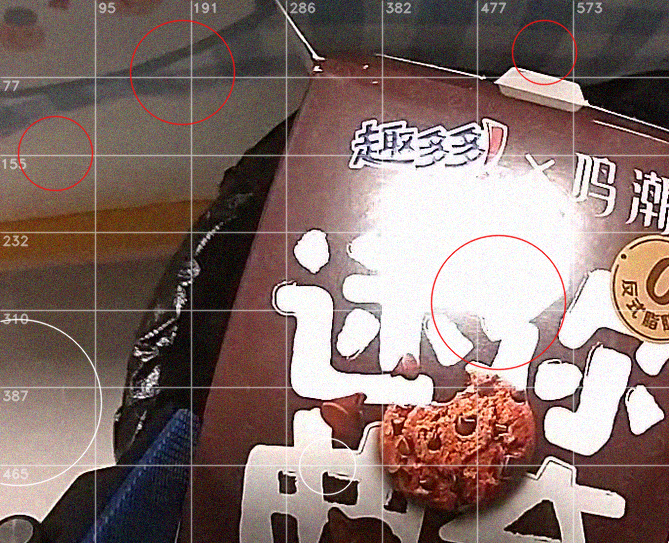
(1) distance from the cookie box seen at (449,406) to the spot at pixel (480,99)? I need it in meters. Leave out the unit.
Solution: 0.059
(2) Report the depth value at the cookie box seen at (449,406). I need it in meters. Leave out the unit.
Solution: 0.101
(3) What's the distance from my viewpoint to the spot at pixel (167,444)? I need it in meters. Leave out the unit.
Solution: 0.103
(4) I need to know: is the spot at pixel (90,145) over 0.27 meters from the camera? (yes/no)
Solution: no
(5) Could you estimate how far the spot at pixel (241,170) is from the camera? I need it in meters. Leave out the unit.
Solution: 0.222
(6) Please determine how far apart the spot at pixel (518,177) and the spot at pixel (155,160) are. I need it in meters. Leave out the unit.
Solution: 0.161
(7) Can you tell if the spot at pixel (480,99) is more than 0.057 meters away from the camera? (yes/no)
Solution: yes
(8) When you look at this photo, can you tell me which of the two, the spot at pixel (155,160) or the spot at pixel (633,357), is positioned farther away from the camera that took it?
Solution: spot at pixel (155,160)
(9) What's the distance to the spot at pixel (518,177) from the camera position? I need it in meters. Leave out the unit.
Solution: 0.108
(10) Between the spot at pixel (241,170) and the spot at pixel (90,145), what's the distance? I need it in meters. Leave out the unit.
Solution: 0.058
